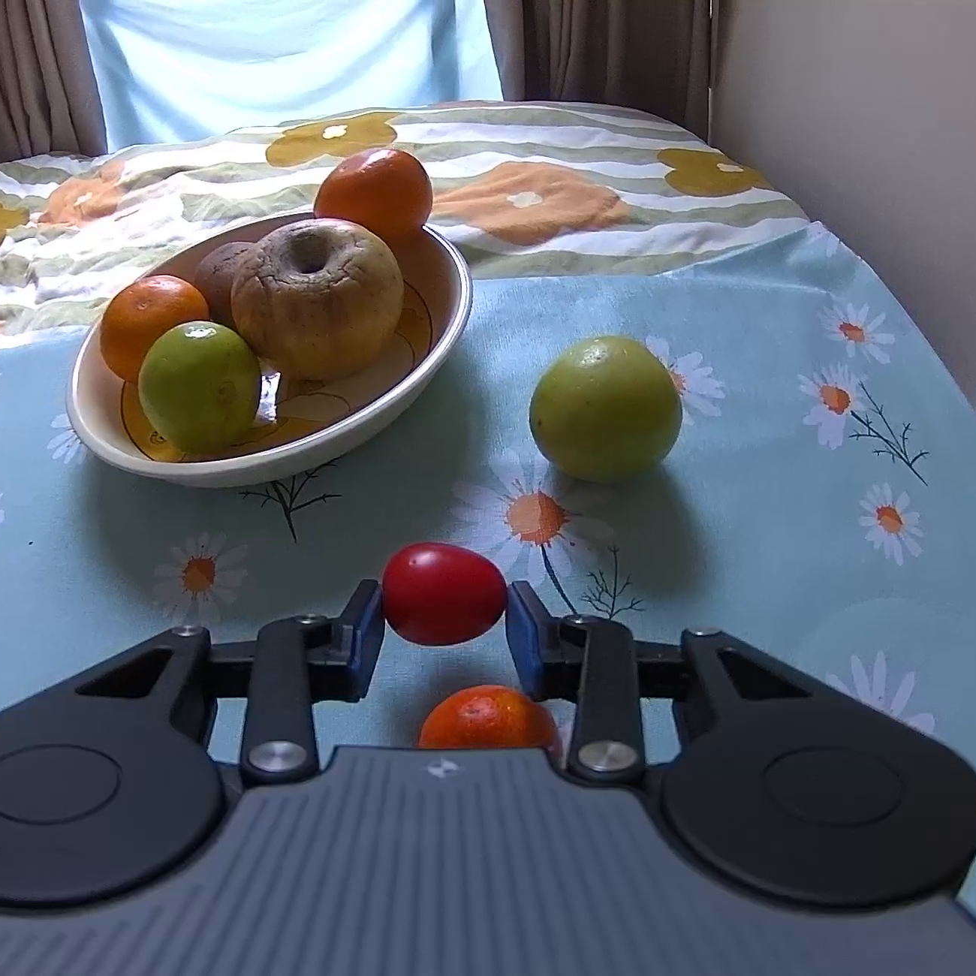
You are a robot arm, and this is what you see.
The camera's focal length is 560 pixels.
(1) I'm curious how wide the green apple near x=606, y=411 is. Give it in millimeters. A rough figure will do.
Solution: 53 millimeters
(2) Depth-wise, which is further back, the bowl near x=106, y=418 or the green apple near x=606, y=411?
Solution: The bowl
